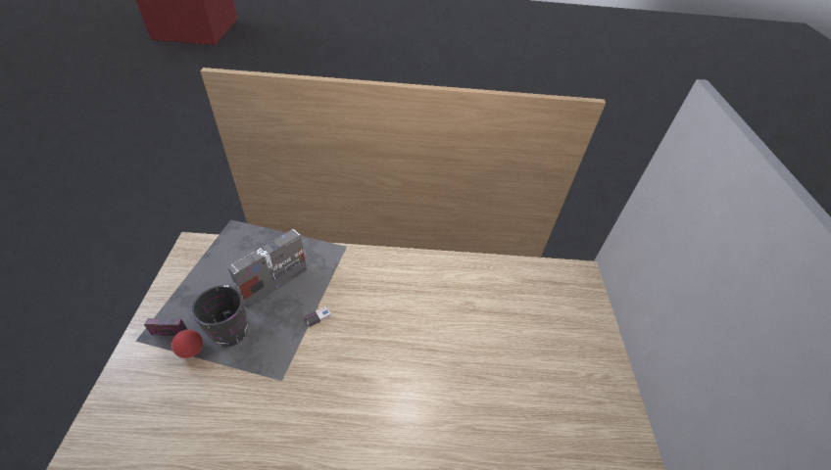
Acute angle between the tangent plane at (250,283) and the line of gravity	0°
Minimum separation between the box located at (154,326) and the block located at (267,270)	4.7 inches
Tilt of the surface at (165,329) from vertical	2°
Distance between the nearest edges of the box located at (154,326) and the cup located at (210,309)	1.8 inches
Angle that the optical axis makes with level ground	46°
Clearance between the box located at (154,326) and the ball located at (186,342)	0.5 inches
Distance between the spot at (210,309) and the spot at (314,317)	8.4 inches
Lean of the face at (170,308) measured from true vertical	90°
